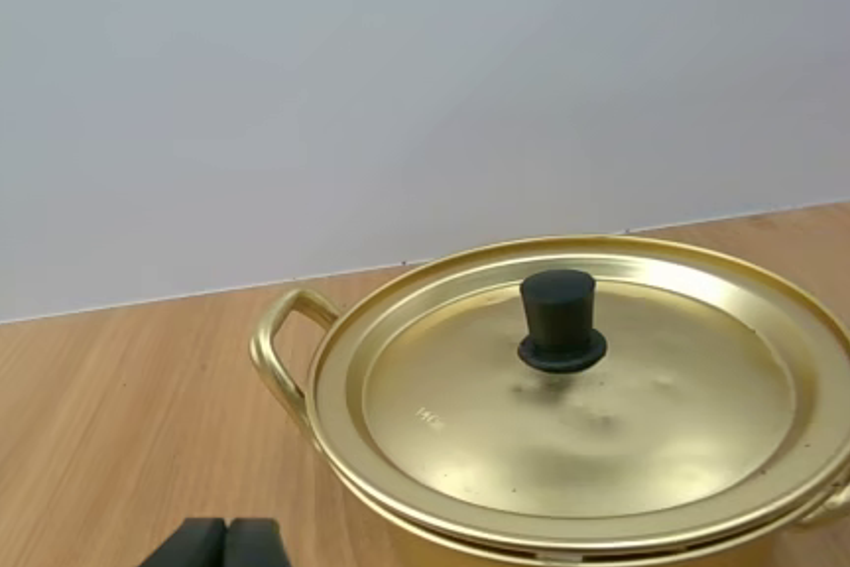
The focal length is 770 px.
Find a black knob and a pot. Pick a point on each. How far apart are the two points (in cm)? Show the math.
Black knob: pixel (563, 341), depth ≈ 23.2 cm
Pot: pixel (585, 428), depth ≈ 21.5 cm
Offset in the image plane ≈ 2.5 cm
Depth offset = 23.2 - 21.5 = 1.7 cm
Distance = sqrt(offset in the image plane^2 + depth offset^2) = sqrt(2.5^2 + 1.7^2) = 3.0 cm
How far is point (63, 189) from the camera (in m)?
0.475
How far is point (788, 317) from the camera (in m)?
0.236
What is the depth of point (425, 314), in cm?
29.2
